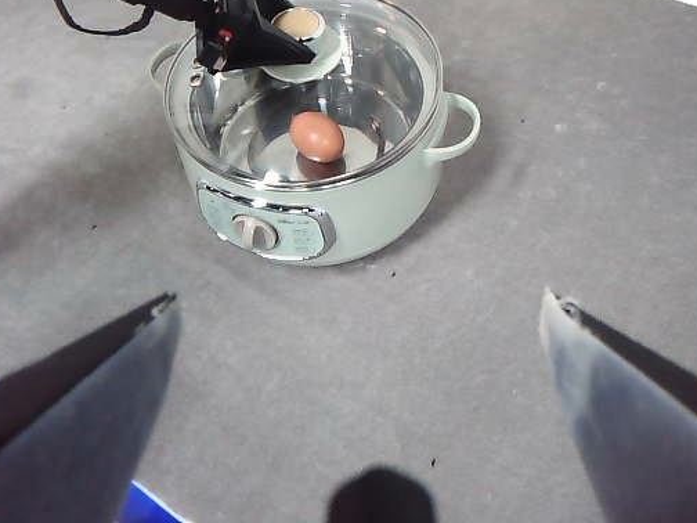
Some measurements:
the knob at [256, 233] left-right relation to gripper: left
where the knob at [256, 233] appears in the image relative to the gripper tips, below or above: above
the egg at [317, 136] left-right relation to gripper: left
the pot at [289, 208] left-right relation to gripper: left
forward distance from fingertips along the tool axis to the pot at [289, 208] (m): 0.333
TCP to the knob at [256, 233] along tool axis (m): 0.339
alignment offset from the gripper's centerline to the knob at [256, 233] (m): left: 0.093 and down: 0.142
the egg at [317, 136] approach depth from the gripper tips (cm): 42.6
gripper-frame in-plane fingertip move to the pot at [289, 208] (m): left: 0.064 and down: 0.118
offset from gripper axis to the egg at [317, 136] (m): left: 0.049 and down: 0.086
